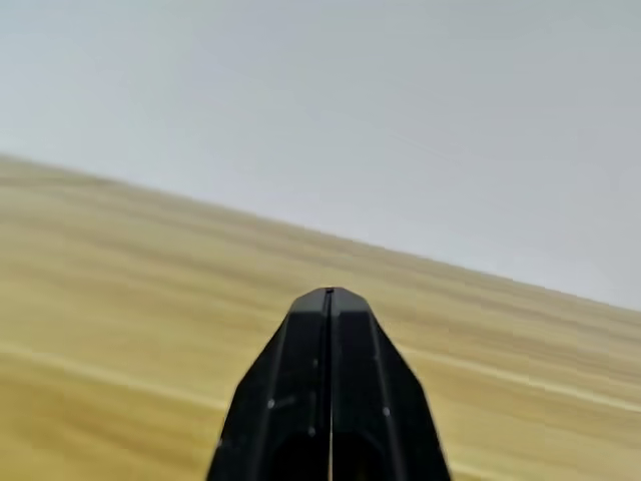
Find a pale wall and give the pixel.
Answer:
(401, 120)

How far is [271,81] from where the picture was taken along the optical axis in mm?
550

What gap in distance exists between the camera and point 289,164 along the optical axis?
607mm

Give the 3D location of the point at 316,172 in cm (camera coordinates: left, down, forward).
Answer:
(1.5, -17.7, 60.8)

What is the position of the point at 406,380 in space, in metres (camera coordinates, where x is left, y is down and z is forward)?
(-0.017, 0.025, 0.063)

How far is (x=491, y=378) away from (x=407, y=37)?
55.6 cm

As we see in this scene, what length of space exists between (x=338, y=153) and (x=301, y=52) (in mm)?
180

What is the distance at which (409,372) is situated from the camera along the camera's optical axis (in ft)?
0.212

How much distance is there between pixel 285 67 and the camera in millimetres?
543

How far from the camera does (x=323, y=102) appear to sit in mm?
562

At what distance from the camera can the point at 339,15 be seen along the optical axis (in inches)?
20.38

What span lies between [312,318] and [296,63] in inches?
23.37

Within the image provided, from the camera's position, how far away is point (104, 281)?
28.6 centimetres

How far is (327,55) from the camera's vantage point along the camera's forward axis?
537mm

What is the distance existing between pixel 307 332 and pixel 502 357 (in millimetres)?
320
